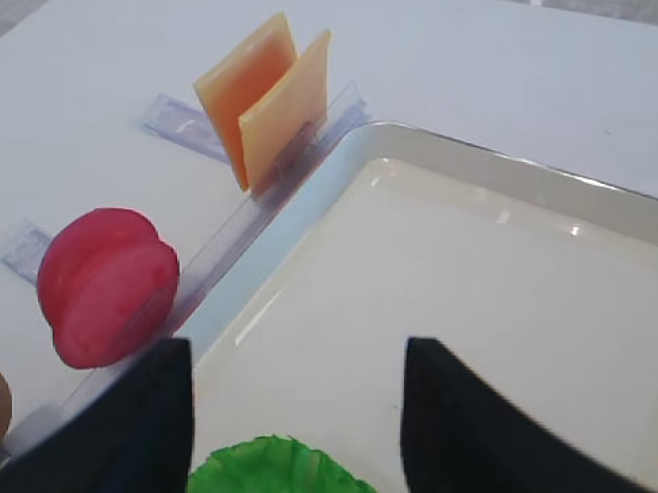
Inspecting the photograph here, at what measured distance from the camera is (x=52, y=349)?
1.350ft

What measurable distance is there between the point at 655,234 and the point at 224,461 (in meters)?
0.25

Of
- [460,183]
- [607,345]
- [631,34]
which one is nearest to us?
[607,345]

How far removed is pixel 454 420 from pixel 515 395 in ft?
0.83

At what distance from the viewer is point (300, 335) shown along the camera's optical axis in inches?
14.76

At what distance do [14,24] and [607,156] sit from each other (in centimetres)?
61.0

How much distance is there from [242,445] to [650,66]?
359mm

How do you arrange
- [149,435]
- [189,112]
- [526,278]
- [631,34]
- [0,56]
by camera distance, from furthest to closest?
[0,56] → [189,112] → [631,34] → [526,278] → [149,435]

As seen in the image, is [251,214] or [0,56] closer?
[251,214]

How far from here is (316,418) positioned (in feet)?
1.12

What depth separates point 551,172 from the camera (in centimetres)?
37.4

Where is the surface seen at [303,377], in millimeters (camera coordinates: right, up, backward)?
(-14, -71, -358)

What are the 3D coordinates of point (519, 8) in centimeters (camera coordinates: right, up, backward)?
(14.6, 18.3, -51.8)

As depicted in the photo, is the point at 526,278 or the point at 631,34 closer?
the point at 526,278

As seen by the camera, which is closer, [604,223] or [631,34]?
[604,223]

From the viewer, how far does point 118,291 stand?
34.3cm

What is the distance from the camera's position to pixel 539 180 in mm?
383

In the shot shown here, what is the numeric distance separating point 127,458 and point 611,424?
0.28 m

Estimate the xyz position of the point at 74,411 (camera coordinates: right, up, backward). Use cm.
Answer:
(-14.4, -9.4, -37.0)

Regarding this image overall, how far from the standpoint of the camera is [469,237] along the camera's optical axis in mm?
393

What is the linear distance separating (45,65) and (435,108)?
0.39 m

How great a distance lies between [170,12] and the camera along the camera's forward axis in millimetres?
633

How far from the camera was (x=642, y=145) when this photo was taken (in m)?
0.41
